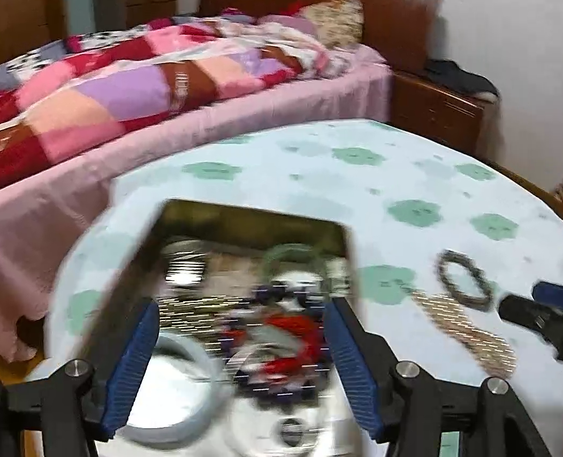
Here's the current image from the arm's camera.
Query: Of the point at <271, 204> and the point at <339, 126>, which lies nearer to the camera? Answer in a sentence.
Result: Between the point at <271, 204> and the point at <339, 126>, the one closer to the camera is the point at <271, 204>.
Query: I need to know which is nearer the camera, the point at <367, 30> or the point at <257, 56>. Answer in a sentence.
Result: Comparing how far the point at <367, 30> and the point at <257, 56> are from the camera, the nearer is the point at <257, 56>.
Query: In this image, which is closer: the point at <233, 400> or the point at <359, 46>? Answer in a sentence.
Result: Comparing how far the point at <233, 400> and the point at <359, 46> are from the camera, the nearer is the point at <233, 400>.
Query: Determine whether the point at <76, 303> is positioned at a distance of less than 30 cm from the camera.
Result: Yes.
